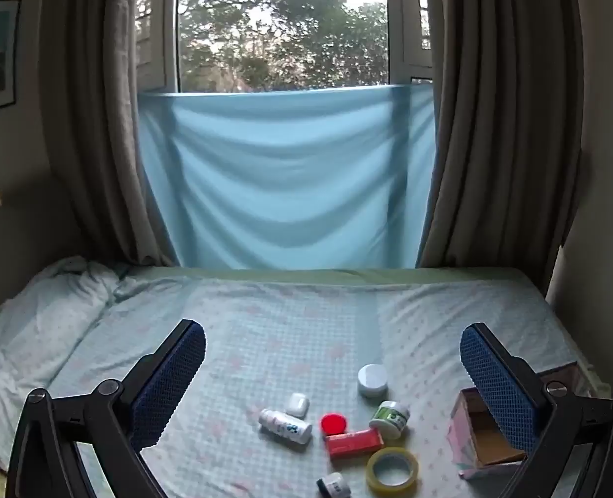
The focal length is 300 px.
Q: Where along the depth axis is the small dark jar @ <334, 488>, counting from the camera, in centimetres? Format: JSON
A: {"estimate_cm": 40.4}
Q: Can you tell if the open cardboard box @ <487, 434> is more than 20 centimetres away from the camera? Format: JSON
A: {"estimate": true}
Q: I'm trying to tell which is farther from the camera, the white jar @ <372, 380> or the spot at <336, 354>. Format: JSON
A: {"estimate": "spot at <336, 354>"}
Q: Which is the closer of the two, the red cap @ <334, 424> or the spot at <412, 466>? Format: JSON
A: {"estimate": "spot at <412, 466>"}
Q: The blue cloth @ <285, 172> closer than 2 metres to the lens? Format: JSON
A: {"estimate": true}
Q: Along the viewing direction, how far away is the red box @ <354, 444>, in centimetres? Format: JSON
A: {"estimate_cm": 48.8}
